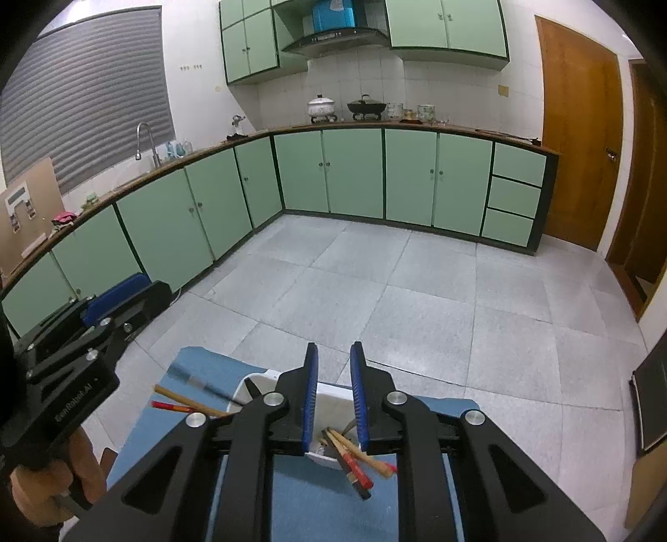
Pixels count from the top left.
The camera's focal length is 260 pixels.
Q1. From the spot at [361, 163], how far is the holder at [329, 391]?
A: 0.95 m B: 1.74 m
A1. B

Q2. What distance is the blurred utensil at [196, 381] from the camera at?
A: 0.27 m B: 0.12 m C: 0.41 m D: 0.18 m
A2. C

Q3. How far into the scene is the holder at [329, 391], counting from the camera?
A: 0.97 m B: 0.50 m C: 0.26 m
A3. C

Q4. Am I right that the spot at [249, 297] is closer to the camera than the spot at [360, 166], or not?
A: Yes B: No
A4. A

Q5. Could you tell me how far apart the blurred utensil at [196, 381] and the spot at [410, 176] really are?
A: 0.67 m B: 0.42 m C: 1.06 m D: 1.69 m
A5. D

Q6. Not the pixel distance, the real one: how far is the spot at [180, 351] from the spot at [366, 249]?
A: 1.37 m B: 2.64 m
A6. A

Q7. How far away from the viewer does the spot at [366, 249] sit?
A: 14.95 m B: 7.20 m C: 1.67 m D: 3.47 m
A7. C

Q8. Between the spot at [249, 297] and the spot at [360, 166], how far is it?
A: 5.55 m B: 2.56 m C: 1.18 m
A8. C

